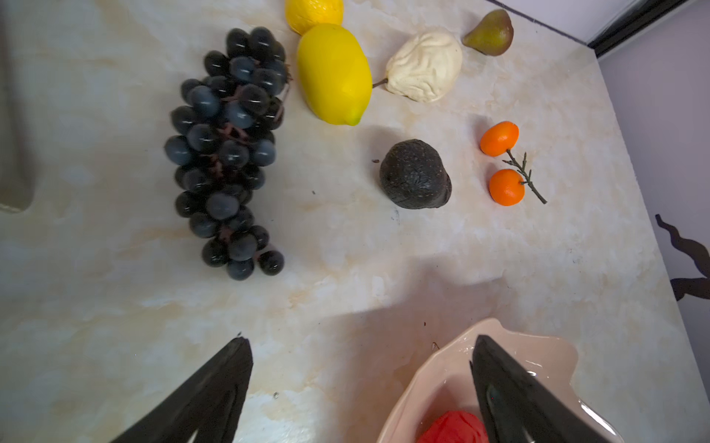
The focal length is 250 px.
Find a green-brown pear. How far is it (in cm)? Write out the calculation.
Position in the image: (490, 34)
Opposite edges: (479, 22), (505, 51)
Apparent size = √((505 - 479)² + (51 - 22)²) = 39 px
Physical size ≈ 5.2 cm
Distance from the camera = focal length × physical size / apparent size = 250 × 5.2 / 39 = 33.3 cm
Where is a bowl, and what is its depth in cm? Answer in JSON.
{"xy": [442, 364], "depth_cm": 19.2}
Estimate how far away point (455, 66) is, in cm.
25.8
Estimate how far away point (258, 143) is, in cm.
16.7
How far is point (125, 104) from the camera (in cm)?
18.5
